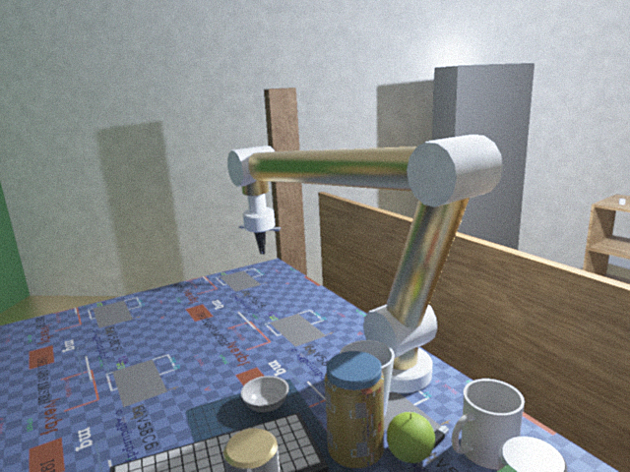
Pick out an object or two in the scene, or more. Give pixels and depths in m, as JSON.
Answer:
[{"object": "jar", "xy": [354, 409], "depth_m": 0.647}, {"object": "mug", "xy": [487, 425], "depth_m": 0.654}, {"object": "bowl", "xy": [265, 393], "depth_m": 0.855}]

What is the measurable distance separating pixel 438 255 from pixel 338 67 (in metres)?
2.17

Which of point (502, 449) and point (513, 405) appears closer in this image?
point (502, 449)

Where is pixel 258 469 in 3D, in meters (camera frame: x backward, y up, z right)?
(-0.547, -0.276, -0.067)

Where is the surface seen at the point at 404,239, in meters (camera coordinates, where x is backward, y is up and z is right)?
(-1.240, -0.009, 0.238)

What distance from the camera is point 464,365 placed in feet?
3.73

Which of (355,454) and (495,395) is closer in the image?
(355,454)

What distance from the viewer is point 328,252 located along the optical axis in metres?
1.61

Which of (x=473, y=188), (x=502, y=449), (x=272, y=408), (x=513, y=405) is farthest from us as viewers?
(x=272, y=408)

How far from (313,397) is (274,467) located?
0.29m

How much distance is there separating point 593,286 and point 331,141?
211.6cm

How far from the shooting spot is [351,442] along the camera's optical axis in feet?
2.18

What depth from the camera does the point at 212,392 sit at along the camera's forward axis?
87.6 cm

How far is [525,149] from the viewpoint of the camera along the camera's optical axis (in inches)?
87.72

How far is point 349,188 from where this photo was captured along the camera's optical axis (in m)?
2.86

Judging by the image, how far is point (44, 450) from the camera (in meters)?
0.75

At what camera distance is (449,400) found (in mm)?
821

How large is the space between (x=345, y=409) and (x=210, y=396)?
1.066 feet
